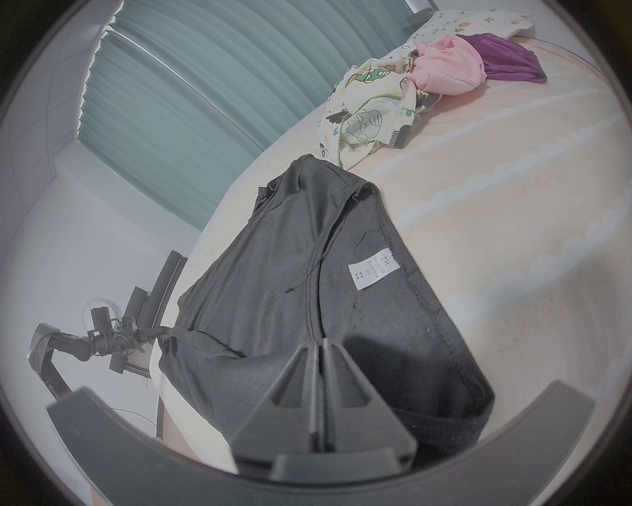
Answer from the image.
* **less depth (point <216, 268> vs point <283, 300>):** Point <283, 300>
* **point <241, 284> observed depth:** 227mm
* **relative depth point <199, 118> wrt point <207, 259>:** 599mm
* **viewer distance to point <208, 274>:** 347mm
